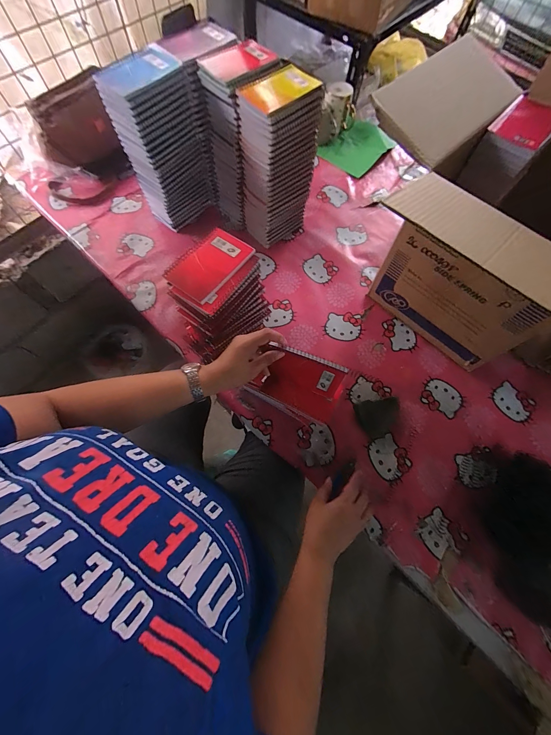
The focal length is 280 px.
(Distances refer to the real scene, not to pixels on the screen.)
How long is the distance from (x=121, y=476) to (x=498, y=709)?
1.201 metres

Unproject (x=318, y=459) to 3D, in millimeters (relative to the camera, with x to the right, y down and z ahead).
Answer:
(82, 175, 542)

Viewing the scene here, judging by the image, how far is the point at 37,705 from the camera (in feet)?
0.464

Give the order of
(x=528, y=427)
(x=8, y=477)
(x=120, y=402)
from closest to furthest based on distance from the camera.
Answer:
(x=8, y=477) < (x=120, y=402) < (x=528, y=427)

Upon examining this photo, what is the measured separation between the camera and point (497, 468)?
0.532m

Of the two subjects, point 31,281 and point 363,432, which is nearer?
point 363,432

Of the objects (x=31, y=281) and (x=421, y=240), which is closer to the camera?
(x=421, y=240)

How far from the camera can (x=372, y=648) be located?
0.957m

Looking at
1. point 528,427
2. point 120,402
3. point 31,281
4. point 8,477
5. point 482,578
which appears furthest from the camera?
point 31,281

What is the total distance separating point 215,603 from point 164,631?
0.154 feet

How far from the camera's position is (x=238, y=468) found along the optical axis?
0.577 metres

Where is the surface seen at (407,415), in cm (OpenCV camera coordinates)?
(26.7, 9.6, 57.4)

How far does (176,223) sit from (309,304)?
1.308 ft

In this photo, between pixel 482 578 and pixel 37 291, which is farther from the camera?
pixel 37 291

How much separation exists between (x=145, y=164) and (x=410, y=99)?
1.627 feet

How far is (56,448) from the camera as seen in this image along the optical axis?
0.848 feet

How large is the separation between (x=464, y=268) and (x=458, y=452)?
34.2 cm

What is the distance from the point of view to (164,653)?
0.588 feet

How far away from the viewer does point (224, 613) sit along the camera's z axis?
0.227 metres

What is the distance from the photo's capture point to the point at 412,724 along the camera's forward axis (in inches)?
32.24

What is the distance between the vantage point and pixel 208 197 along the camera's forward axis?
73.8 cm

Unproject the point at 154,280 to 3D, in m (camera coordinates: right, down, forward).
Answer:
(-0.290, -0.208, 0.679)

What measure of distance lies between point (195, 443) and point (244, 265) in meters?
0.427
